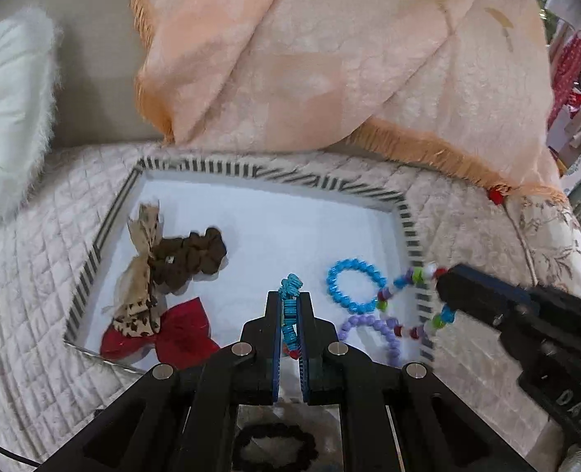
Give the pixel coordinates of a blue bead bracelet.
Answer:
(356, 286)

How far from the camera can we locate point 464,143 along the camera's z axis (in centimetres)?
32.9

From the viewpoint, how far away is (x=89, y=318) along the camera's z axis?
0.588 feet

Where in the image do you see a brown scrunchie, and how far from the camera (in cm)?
[191, 259], 21.6 cm

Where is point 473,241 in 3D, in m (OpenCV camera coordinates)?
(0.281, 0.006, 0.318)

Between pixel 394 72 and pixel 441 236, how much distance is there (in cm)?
22.5

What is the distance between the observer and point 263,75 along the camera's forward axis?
0.274 metres

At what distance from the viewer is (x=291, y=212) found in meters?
0.288

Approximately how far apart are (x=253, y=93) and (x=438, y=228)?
1.021 feet

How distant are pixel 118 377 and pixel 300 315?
7.75 inches

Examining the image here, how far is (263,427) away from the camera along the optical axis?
6.31 inches

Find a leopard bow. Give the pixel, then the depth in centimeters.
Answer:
(141,276), 17.8 centimeters

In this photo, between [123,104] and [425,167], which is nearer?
[123,104]

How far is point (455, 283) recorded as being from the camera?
0.335 ft

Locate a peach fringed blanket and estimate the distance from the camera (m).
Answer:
(331, 74), 0.259 m

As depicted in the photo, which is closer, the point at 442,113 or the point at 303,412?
the point at 303,412

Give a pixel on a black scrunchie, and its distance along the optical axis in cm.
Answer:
(273, 451), 15.4 cm

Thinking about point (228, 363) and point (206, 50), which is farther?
point (206, 50)

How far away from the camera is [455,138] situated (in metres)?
0.320

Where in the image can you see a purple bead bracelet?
(372, 329)

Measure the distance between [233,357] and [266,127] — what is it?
0.996ft

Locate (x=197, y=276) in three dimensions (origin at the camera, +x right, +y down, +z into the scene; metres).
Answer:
(-0.089, 0.039, 0.229)

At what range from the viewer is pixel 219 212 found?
274mm
